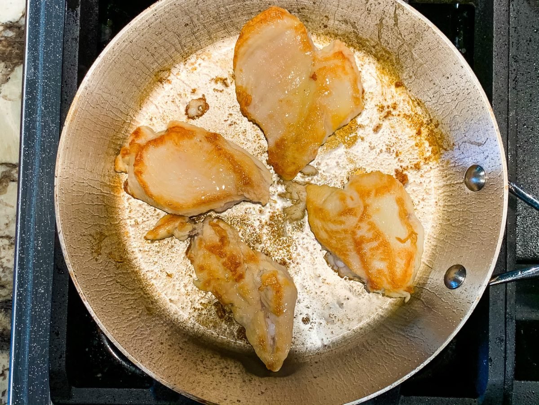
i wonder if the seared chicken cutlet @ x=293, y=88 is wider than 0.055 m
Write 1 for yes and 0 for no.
1
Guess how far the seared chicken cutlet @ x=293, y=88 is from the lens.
Close to 35.4 cm.
